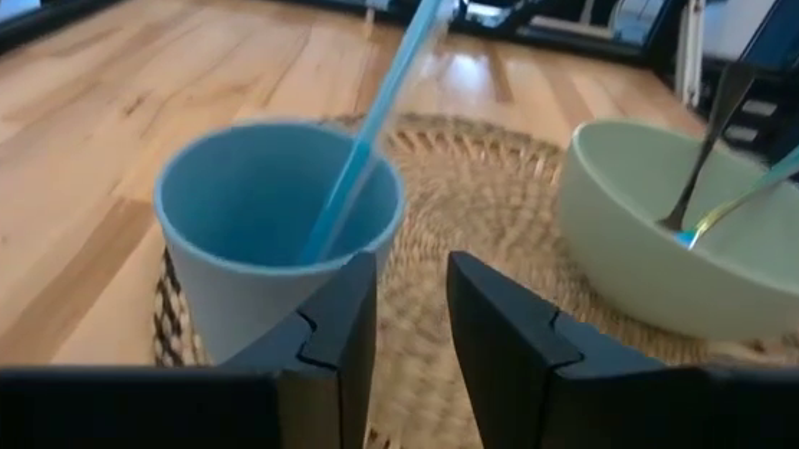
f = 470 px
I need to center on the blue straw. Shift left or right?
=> right
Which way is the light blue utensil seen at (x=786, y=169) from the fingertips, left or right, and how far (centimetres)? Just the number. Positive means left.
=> -24.2
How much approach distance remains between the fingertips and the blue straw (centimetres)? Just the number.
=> 7.4
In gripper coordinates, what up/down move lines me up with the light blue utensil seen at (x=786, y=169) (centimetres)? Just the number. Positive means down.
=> 2.6
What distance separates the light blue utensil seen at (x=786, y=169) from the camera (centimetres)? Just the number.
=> 28.0
